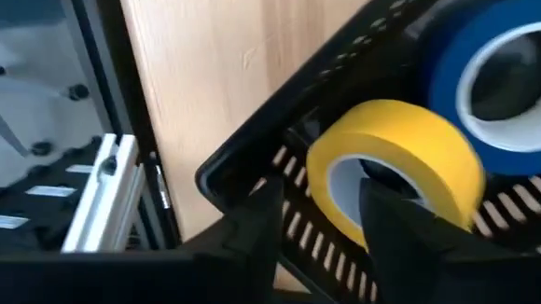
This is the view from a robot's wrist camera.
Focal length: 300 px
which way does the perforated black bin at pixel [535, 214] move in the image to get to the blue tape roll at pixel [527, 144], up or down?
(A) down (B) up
B
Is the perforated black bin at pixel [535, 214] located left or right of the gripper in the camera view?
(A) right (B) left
A
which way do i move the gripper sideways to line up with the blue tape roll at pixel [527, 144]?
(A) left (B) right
B
